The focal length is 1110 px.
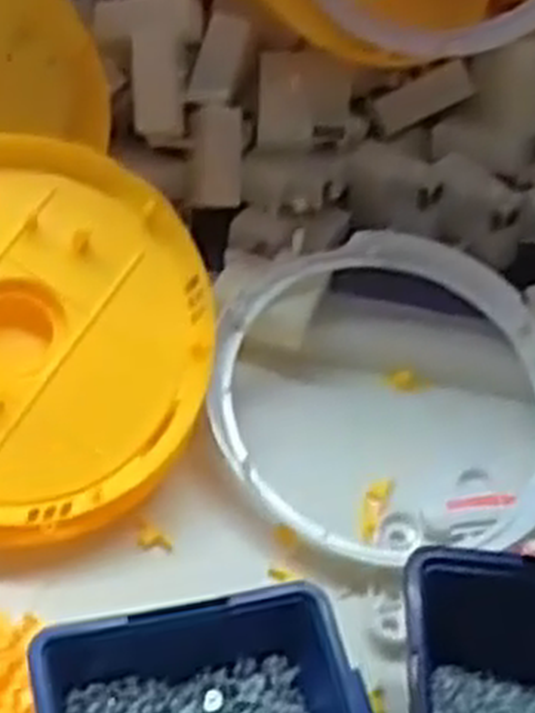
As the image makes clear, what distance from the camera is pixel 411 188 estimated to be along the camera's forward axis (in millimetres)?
656

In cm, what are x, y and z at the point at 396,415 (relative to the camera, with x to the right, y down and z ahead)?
(6.8, 3.1, 59.9)

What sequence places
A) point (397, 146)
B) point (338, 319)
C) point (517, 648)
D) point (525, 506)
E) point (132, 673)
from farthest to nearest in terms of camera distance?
point (397, 146)
point (338, 319)
point (525, 506)
point (517, 648)
point (132, 673)

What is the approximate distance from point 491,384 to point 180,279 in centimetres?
17.9

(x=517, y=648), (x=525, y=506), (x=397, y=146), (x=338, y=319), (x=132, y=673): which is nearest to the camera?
(x=132, y=673)

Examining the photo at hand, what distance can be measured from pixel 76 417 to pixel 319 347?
0.14 meters

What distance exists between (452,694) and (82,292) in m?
0.25

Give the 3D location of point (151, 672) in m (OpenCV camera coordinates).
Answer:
(-0.047, 0.128, 0.451)

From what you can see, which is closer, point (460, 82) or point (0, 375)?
point (0, 375)

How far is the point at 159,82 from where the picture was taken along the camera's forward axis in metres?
0.62

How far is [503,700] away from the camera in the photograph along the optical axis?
18.98 inches

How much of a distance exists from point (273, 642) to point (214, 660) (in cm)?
2.6

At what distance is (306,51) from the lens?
2.156ft

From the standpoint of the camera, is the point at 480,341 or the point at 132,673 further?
the point at 480,341

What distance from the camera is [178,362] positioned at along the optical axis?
54.4 centimetres

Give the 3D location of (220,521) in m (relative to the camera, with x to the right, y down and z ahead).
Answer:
(-0.024, 0.081, 0.552)

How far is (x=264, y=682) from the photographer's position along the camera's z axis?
460 millimetres

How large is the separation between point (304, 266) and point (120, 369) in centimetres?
12.5

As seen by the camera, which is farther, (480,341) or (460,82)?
(460,82)

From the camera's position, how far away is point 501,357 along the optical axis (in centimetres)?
60.4

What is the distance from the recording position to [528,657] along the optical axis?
1.642ft

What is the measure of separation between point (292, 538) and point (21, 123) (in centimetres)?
26.3

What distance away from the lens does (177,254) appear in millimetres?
551
